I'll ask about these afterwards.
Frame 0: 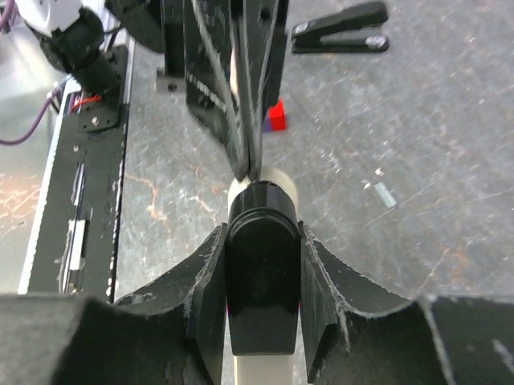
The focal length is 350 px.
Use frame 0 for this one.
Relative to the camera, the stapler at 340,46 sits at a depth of 21.5 inches.
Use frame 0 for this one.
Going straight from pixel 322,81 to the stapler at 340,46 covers 2.8 inches.
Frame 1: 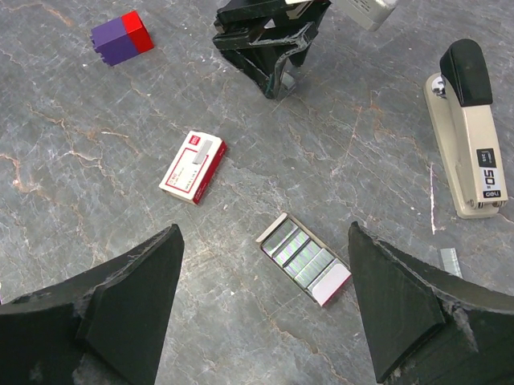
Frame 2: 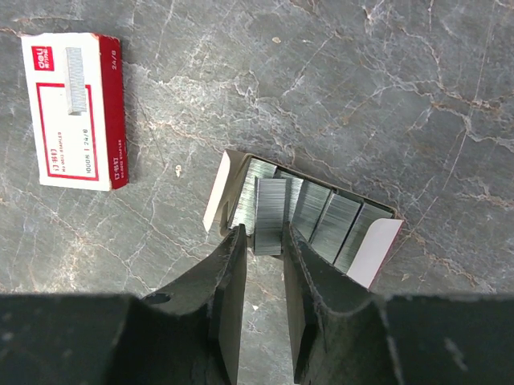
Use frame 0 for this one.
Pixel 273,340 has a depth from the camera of 5.5 inches.
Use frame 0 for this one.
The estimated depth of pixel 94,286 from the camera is 17.2 inches.
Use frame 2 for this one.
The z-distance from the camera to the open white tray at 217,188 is 6.1 inches.
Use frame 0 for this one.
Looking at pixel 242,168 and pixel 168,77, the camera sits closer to pixel 242,168.
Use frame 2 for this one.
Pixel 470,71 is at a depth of 5.3 inches.
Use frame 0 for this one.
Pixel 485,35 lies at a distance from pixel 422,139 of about 8.7 inches.
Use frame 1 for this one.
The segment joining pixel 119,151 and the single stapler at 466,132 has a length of 13.1 inches.
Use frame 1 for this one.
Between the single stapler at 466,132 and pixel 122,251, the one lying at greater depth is pixel 122,251.
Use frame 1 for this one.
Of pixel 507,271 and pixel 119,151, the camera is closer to pixel 507,271.
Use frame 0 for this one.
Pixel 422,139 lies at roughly 17.6 inches from the camera.
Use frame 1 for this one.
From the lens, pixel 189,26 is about 16.9 inches away.
